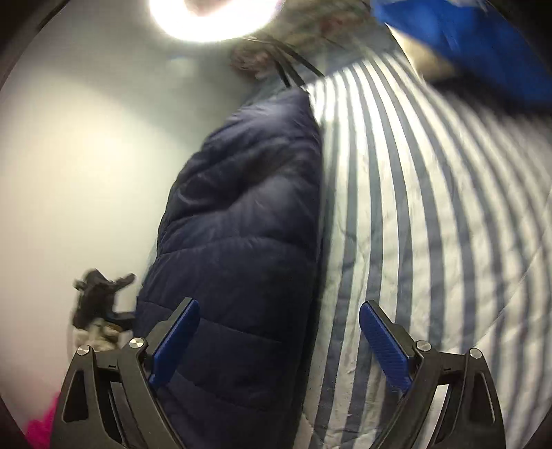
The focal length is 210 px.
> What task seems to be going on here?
The gripper seems to be handling or arranging bedding.
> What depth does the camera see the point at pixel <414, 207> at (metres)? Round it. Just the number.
0.12
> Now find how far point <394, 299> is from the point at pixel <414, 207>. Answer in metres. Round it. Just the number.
0.06
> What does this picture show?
A gripper with two open fingers hovers over a striped sheet and a dark navy quilted item beside a pale wall, with a bright light above and something blue in the upper right corner.
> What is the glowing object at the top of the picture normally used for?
It is normally used to light up a room.
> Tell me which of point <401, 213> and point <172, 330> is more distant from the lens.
point <401, 213>
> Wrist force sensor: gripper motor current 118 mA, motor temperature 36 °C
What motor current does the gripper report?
The gripper reports a motor current of 118 mA.
